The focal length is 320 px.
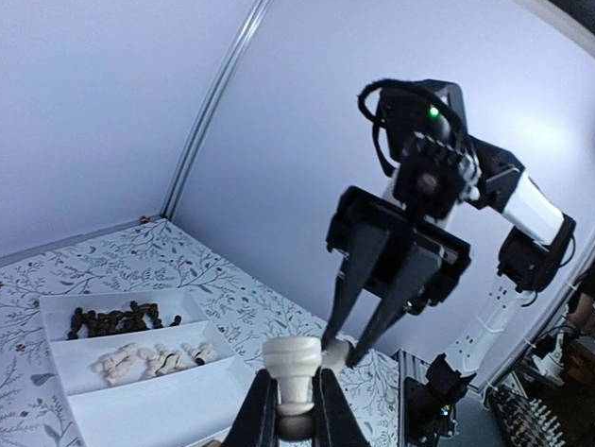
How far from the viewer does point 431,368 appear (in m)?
0.53

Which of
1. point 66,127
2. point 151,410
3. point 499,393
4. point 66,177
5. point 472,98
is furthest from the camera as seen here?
point 499,393

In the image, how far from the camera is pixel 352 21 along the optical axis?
0.64 meters

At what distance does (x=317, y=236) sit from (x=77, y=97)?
584mm

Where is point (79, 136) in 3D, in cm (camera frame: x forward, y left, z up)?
(46.0, 38.0, 15.0)

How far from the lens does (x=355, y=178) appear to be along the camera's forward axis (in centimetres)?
71.5

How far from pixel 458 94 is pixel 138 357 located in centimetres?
49.5

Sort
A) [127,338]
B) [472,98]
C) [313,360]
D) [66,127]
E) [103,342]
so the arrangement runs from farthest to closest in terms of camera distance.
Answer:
[472,98]
[66,127]
[127,338]
[103,342]
[313,360]

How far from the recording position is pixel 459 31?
0.57 metres

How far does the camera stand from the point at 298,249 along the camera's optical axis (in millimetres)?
780

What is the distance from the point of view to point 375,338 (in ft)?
0.55

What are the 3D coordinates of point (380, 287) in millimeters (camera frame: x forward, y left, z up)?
(190, -50, -39)

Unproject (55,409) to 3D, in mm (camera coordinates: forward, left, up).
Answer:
(253, 275, -214)

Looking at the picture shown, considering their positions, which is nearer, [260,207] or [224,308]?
[224,308]

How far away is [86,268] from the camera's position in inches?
19.13

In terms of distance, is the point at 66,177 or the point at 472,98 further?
the point at 472,98

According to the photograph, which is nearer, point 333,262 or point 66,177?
point 66,177

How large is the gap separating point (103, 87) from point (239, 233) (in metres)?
0.49

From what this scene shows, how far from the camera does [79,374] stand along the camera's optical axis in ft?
1.02

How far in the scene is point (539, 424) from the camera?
63.1 cm

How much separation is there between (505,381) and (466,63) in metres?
0.99

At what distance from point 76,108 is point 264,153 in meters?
0.45

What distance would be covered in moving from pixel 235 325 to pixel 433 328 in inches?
19.49
